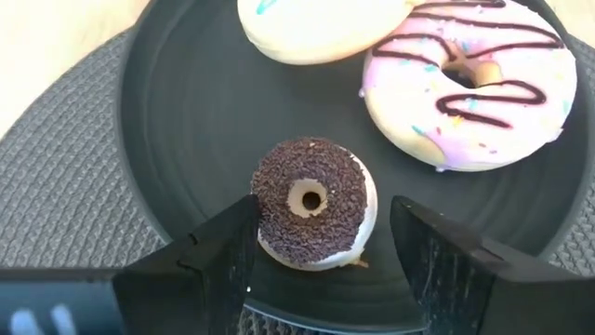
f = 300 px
If the arm adds an item to the left end of the row formed by the pale cream donut at 322,22 and the pink-iced donut at 469,79, which one does it go next to, the pink-iced donut at 469,79 or the pale cream donut at 322,22?
the pale cream donut

Switching this landscape shot to portrait by rotating it 90 degrees to the left, is the pale cream donut at 322,22 above or below the pink-iced donut at 469,79?
below

If you swept your eyes up from the bottom edge of the picture, which of the pink-iced donut at 469,79 or the pale cream donut at 322,22 would you come to first?
the pink-iced donut

